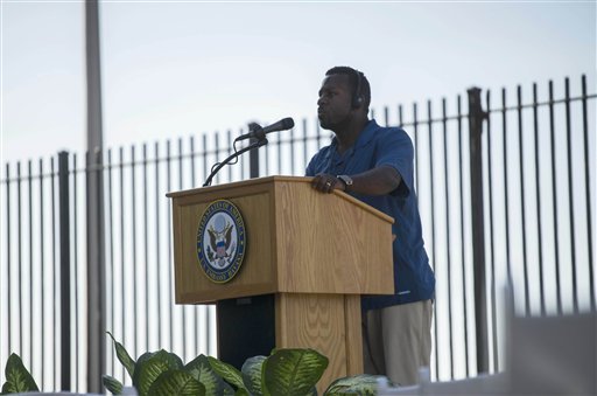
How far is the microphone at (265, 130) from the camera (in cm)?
974.3
